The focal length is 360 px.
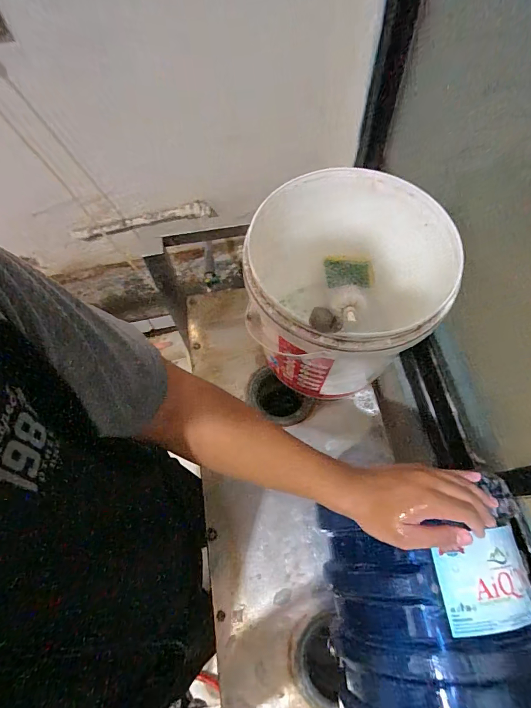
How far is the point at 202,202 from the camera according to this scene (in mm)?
1046

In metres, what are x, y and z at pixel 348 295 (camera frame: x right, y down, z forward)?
(0.172, -0.123, 0.758)

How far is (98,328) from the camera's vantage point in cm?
30.0

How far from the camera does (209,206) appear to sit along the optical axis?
1.054m

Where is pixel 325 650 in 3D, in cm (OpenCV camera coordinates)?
(9.4, 46.8, 57.5)

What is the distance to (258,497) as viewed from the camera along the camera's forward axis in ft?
2.142

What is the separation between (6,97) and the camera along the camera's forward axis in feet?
2.463

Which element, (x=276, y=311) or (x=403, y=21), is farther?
(x=403, y=21)

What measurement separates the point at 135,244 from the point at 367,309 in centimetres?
76.9

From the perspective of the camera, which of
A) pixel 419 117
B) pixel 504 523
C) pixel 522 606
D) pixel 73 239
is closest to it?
pixel 522 606

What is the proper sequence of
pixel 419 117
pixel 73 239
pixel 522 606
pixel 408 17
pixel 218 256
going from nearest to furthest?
pixel 522 606 → pixel 408 17 → pixel 419 117 → pixel 73 239 → pixel 218 256

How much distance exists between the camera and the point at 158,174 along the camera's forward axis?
969 mm

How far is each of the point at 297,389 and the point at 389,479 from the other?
0.346m

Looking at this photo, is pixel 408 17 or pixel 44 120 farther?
pixel 44 120

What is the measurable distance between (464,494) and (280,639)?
1.363ft

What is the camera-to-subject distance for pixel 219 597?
1.998 ft

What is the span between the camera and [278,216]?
678 mm

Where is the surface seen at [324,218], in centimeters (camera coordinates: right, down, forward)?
(10.9, -24.9, 67.1)

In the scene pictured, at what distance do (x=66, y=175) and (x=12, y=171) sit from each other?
110mm

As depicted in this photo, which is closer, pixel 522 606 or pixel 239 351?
pixel 522 606

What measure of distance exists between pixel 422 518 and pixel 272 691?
424mm

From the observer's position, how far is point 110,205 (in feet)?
3.324

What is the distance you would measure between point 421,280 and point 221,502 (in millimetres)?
548
